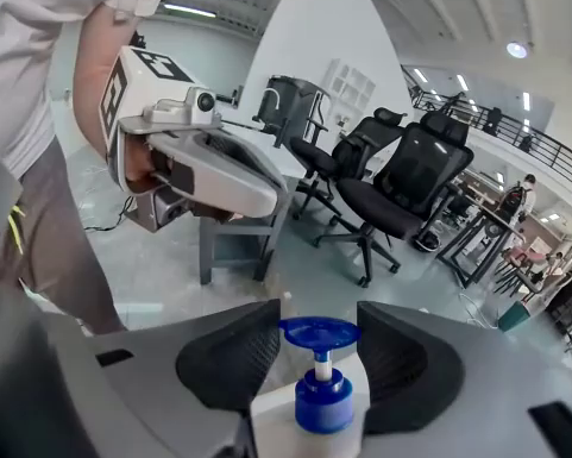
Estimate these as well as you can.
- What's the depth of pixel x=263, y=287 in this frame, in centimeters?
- 119.3 cm.
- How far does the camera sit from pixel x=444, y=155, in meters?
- 0.848 m.
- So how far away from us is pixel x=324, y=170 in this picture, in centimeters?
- 128.3 cm.
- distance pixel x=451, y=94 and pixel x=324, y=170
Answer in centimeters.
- 804.9 cm.
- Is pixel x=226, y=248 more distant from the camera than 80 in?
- No.
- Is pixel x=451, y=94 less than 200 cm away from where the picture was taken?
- No.
